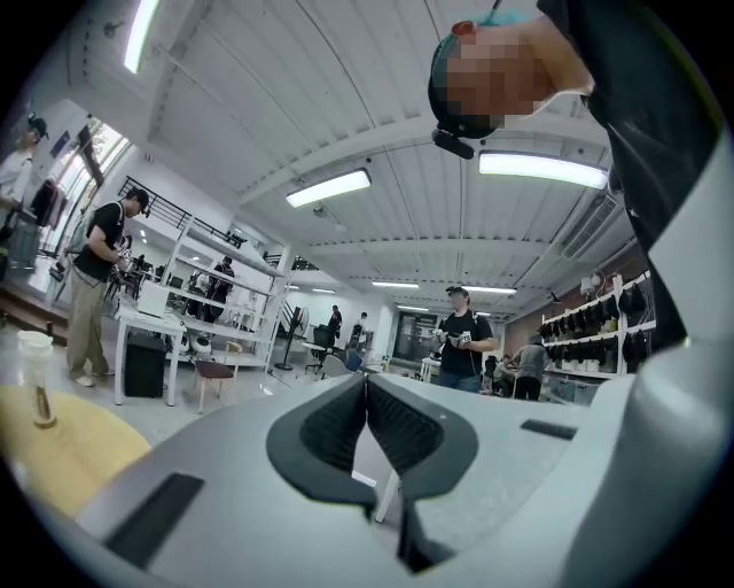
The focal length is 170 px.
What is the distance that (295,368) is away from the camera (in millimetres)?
3695

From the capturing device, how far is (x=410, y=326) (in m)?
4.99

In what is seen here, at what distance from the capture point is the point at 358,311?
5025 millimetres

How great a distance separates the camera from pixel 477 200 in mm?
1825

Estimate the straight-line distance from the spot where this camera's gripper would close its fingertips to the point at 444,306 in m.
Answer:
5.11

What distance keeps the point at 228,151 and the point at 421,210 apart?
2.81 metres

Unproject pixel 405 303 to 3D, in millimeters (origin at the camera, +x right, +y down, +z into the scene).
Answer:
(1224, 405, 5073)

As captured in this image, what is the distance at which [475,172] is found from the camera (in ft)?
4.86

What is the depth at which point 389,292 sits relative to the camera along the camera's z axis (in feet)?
16.36

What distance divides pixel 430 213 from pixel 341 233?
1.78 metres

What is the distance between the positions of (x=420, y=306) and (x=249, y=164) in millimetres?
4981

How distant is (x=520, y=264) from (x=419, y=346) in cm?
328.9

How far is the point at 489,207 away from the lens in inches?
73.24

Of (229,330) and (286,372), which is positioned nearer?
(229,330)

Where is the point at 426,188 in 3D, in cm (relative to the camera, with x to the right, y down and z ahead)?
(76.3, -125.1, 190.3)

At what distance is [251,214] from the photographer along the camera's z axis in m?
2.82

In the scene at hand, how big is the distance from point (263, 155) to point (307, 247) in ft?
8.11

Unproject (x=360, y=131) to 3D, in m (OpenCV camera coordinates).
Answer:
(-0.034, -1.533, 1.332)

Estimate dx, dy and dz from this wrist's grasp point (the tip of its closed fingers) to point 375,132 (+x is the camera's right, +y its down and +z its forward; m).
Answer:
(0.095, -1.478, 1.140)

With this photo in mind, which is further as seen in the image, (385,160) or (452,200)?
(452,200)

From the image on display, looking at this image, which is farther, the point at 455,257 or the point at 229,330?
the point at 455,257

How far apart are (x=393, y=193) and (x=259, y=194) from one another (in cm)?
193.6

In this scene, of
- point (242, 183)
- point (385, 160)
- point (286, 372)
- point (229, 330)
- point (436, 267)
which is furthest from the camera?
point (436, 267)

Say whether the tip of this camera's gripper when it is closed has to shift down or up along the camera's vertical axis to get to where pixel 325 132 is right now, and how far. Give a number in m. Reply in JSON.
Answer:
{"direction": "up", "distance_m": 1.658}

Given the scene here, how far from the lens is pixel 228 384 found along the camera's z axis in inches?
71.85

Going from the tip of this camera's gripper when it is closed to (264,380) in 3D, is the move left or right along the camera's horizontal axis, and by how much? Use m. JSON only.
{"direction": "left", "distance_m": 1.632}

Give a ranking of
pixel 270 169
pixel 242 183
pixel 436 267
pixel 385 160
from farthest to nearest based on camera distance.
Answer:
pixel 436 267 > pixel 242 183 > pixel 270 169 > pixel 385 160
